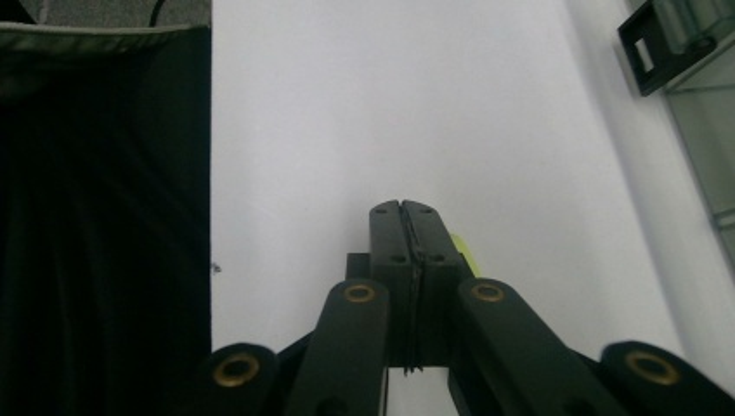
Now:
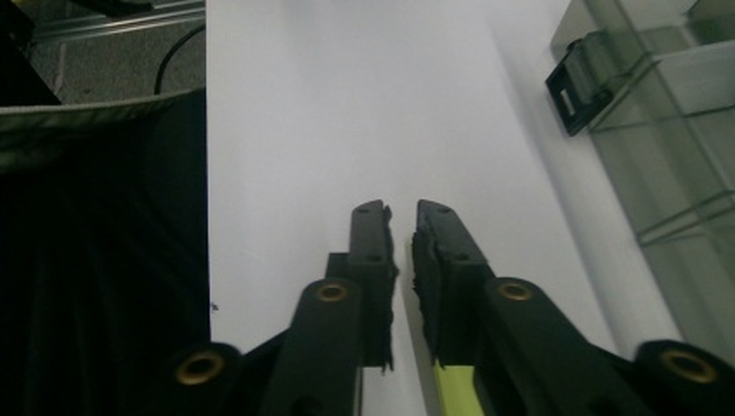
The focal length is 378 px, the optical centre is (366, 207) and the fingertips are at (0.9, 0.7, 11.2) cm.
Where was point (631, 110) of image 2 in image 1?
[725, 68]
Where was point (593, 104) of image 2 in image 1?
[687, 55]
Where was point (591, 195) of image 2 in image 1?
[660, 166]
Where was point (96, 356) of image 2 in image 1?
[80, 311]
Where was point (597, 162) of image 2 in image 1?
[670, 128]
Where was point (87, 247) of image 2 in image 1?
[70, 190]
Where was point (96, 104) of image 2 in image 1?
[79, 29]
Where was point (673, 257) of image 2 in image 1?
out of view
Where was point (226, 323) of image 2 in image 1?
[229, 287]
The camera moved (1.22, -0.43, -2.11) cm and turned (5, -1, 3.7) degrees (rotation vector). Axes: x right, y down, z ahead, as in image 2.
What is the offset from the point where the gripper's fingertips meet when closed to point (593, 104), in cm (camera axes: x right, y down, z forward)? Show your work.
Same point in image 1: (687, 55)
Lens distortion: small
Without the rotation = (687, 55) rotated by (-5, 1, -3.7) degrees = (678, 70)
Parallax in x = 678 - 593 = 85 px
Pixels from centre = 678 - 366 = 312 px
Depth = (focal length * move right - pixels from centre * move ahead) / parallax = (378 * 1.22 - 312 * (-2.11)) / 85 = (461.16 - (-658.32)) / 85 = 1119.48 / 85 = 13.2 cm
Right of the camera = (x - centre x) * depth / focal length = (593 - 366) * 13.2 / 378 = 7.9 cm
Down from the camera = (y - centre y) * depth / focal length = (104 - 207) * 13.2 / 378 = -3.6 cm
From the fingertips = (right, down, depth) - fingertips = (7.9, -3.6, 13.2) - (0.9, 0.7, 11.2) = (7.0, -4.3, 2.0) cm
Between the fingers? no
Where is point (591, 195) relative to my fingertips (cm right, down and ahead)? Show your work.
Same point in image 1: (660, 166)
Lens distortion: small
Without the rotation = (660, 166) rotated by (-5, 1, -3.7) degrees = (666, 180)
Parallax in x = 666 - 591 = 75 px
Pixels from centre = 666 - 366 = 300 px
Depth = (focal length * move right - pixels from centre * move ahead) / parallax = (378 * 1.22 - 300 * (-2.11)) / 75 = (461.16 - (-633)) / 75 = 1094.16 / 75 = 14.6 cm
Right of the camera = (x - centre x) * depth / focal length = (591 - 366) * 14.6 / 378 = 8.7 cm
Down from the camera = (y - centre y) * depth / focal length = (195 - 207) * 14.6 / 378 = -0.5 cm
From the fingertips = (right, down, depth) - fingertips = (8.7, -0.5, 14.6) - (0.9, 0.7, 11.2) = (7.8, -1.2, 3.4) cm
Between the fingers? no
